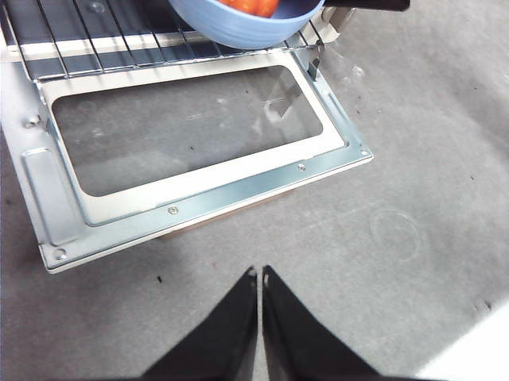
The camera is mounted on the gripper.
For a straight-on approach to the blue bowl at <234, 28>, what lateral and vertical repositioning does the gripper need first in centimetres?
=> Left: 2.0 centimeters; up: 8.9 centimeters
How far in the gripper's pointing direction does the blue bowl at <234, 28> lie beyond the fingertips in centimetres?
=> 17.1 centimeters
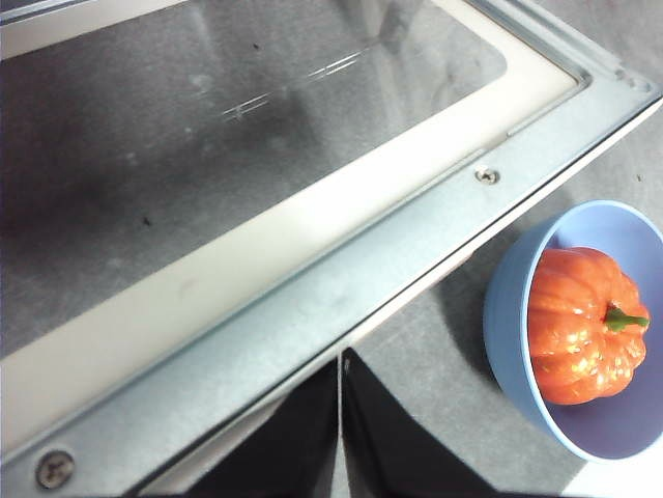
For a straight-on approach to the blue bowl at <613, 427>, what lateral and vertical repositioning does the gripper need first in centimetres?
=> Right: 15.2 centimeters; down: 11.5 centimeters
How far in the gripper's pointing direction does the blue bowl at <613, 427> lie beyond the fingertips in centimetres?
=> 10.8 centimeters
